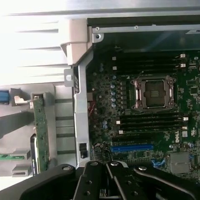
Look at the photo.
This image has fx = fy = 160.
Query: Determine whether the gpu seen at (41,133) is positioned at a distance of less than 0.14 m from the camera.
(A) No
(B) Yes
Result: A
Query: Less than 0.22 m between the lens and the motherboard seen at (193,125)?
(A) No
(B) Yes
Result: A
Query: Can you tell if the spot at (112,21) is closer to the camera than the spot at (4,66)?
(A) Yes
(B) No
Result: A
Query: Can you tell how far the spot at (34,24) is from the camera?
(A) 0.092 m
(B) 0.364 m
(C) 0.723 m
(D) 0.183 m
Result: B
Query: Say the depth of the spot at (130,69).
(A) 0.360 m
(B) 0.174 m
Result: A
Query: Tell me how far it is between the spot at (59,86) and the gpu seen at (41,133).
(A) 0.285 m
(B) 0.181 m
(C) 0.116 m
Result: C
